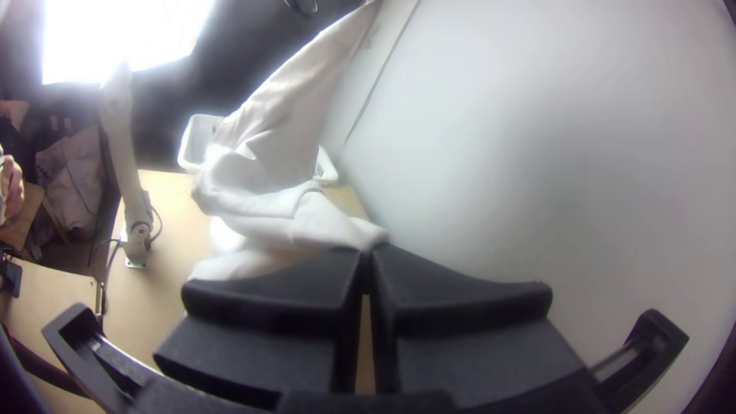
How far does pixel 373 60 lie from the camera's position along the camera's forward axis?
3.922ft

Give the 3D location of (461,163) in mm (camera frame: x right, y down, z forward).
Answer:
(269, -35, 736)

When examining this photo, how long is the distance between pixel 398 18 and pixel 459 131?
69.7 centimetres

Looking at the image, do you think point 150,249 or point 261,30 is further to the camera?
point 261,30

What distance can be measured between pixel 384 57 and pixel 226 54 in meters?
0.893

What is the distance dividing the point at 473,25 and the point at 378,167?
2.139 ft

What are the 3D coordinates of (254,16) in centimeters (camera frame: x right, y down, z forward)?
(-62.6, -87.7, 115.7)

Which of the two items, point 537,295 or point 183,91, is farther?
point 183,91

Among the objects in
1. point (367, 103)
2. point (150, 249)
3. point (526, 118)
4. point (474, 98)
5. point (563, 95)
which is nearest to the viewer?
point (150, 249)

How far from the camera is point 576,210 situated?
445 millimetres

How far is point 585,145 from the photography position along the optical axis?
440mm

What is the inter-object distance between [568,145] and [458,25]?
0.563 m

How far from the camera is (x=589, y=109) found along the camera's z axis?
1.406 feet

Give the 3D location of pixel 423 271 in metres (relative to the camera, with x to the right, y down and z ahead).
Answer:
(0.013, 0.023, 0.059)

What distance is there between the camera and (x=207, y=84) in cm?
125.8

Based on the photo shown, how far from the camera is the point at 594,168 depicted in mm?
418

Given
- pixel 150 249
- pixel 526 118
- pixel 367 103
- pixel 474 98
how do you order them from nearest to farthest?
pixel 150 249, pixel 526 118, pixel 474 98, pixel 367 103

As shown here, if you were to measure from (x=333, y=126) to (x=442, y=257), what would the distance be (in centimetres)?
97.4

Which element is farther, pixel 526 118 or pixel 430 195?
pixel 430 195

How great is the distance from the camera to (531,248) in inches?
20.72

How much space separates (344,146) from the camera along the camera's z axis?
1.307 m

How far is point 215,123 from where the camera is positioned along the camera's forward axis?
949 mm

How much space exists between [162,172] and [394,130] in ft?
2.702
